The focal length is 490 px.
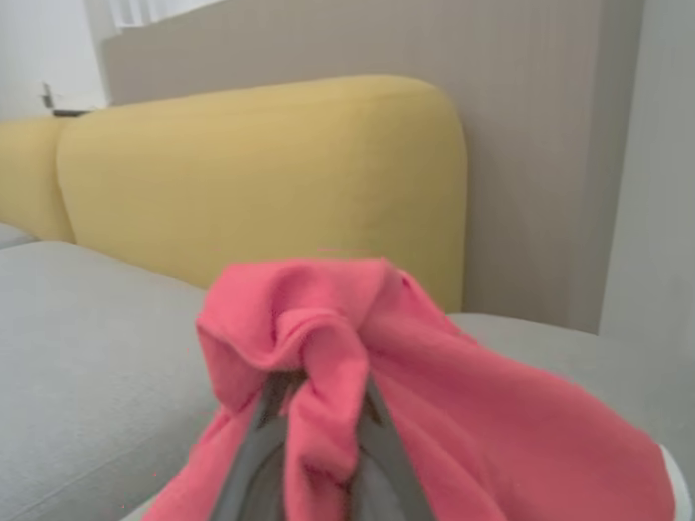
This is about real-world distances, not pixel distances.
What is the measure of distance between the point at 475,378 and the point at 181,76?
1456mm

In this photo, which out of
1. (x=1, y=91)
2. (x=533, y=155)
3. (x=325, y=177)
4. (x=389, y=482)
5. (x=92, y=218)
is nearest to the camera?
(x=389, y=482)

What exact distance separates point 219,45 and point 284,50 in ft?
0.755

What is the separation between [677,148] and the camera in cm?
93.8

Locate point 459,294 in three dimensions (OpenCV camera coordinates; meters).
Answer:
(0.212, 0.066, 0.943)

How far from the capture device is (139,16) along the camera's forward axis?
1.669 metres

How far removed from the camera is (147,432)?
0.516 m

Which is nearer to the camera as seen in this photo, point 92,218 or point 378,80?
point 378,80

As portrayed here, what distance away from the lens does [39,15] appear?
5.808 ft

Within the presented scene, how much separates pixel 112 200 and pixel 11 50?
1398 mm

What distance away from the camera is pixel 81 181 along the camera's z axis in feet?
4.210

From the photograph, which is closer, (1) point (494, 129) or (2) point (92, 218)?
(1) point (494, 129)

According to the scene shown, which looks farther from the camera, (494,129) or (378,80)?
(494,129)

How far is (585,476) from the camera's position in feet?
0.418

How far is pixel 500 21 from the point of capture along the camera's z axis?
826mm

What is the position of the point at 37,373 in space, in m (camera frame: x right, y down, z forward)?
(-0.397, 0.143, 0.589)

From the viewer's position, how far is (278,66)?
1142mm

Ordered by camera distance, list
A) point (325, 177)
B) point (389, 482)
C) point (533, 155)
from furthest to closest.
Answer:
point (533, 155)
point (325, 177)
point (389, 482)

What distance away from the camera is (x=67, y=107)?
1.855 meters

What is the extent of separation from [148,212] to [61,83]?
111.7 cm

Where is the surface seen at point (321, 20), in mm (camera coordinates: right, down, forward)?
(-54, -482, 1036)

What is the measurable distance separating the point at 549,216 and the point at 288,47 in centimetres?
66.0

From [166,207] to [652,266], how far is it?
99.6 cm
